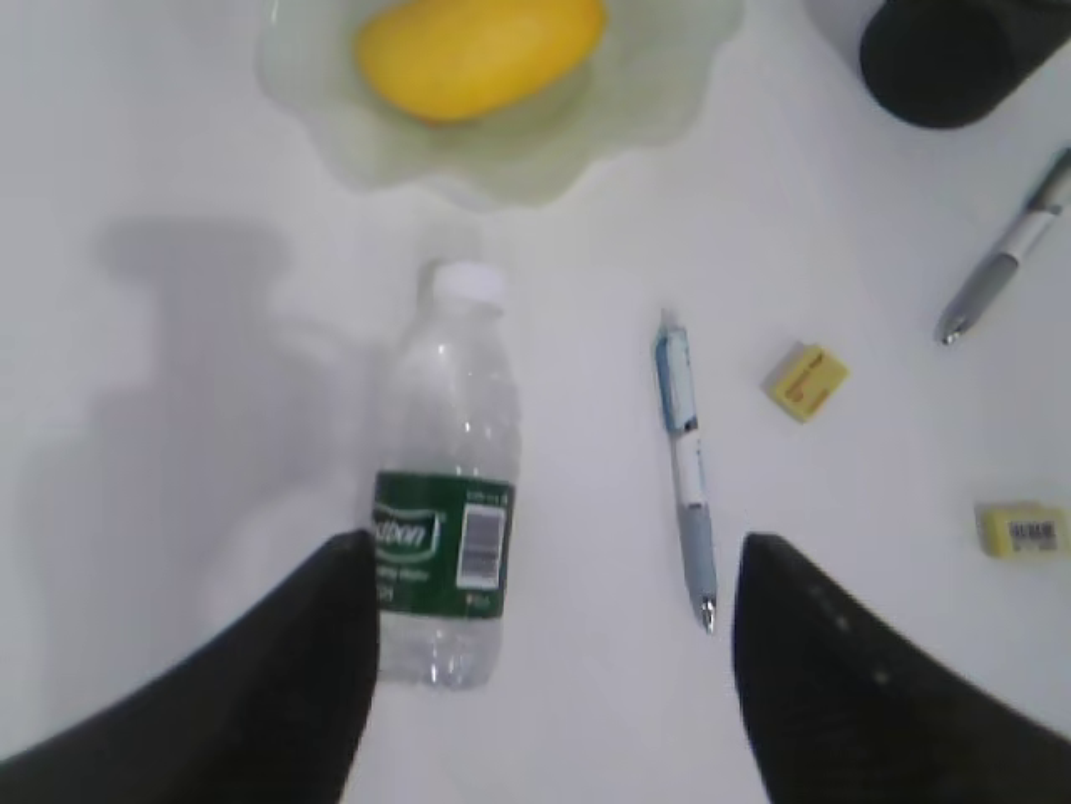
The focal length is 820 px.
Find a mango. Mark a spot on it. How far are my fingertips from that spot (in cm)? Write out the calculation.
Where the fingertips would meet: pixel (551, 588), depth ~ 12.0 cm
Mango: pixel (444, 59), depth ~ 36.4 cm
Forward = object depth - fingertip depth = 36.4 - 12.0 = 24.4 cm
Right of the fingertips ~ -4.3 cm
Down from the fingertips ~ -16.9 cm
Total distance = sqrt(forward**2 + right**2 + down**2) = sqrt(24.4**2 + (-4.3)**2 + (-16.9)**2) = 30.0 cm
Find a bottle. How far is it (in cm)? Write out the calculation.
Position in the image: (452, 409)
Edge pixels: (427, 682), (467, 262)
Span in the image = sqrt((467 - 427)**2 + (682 - 262)**2) = 422 px
True span ~ 17.8 cm
Distance = focal length * true span / span in the image = 820 * 17.8 / 422 = 34.6 cm
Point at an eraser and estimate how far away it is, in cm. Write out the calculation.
Position in the image: (812, 376)
Edge pixels: (783, 408), (829, 353)
Span in the image = sqrt((829 - 783)**2 + (408 - 353)**2) = 72 px
True span ~ 3.4 cm
Distance = focal length * true span / span in the image = 820 * 3.4 / 72 = 38.7 cm
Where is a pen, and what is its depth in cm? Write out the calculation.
Position in the image: (671, 347)
Edge pixels: (666, 311), (707, 632)
Span in the image = sqrt((707 - 666)**2 + (632 - 311)**2) = 324 px
True span ~ 14.5 cm
Distance = focal length * true span / span in the image = 820 * 14.5 / 324 = 36.7 cm
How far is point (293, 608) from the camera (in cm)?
9.4
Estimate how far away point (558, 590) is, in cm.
36.1
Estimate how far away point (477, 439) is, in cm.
35.1
